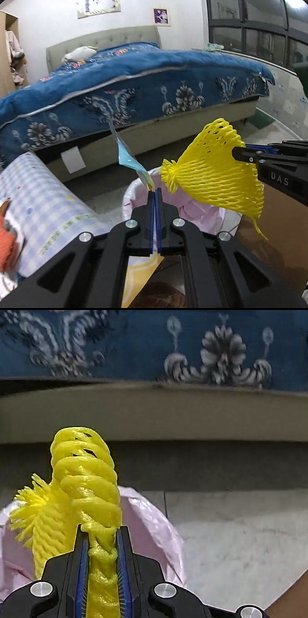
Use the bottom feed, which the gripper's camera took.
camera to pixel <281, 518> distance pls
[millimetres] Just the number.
722

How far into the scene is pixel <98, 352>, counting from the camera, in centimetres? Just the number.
46.9

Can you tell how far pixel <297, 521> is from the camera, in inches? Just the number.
28.3

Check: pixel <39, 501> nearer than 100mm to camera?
No.

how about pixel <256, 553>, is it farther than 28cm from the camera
Yes.

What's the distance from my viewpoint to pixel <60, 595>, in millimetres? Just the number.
74

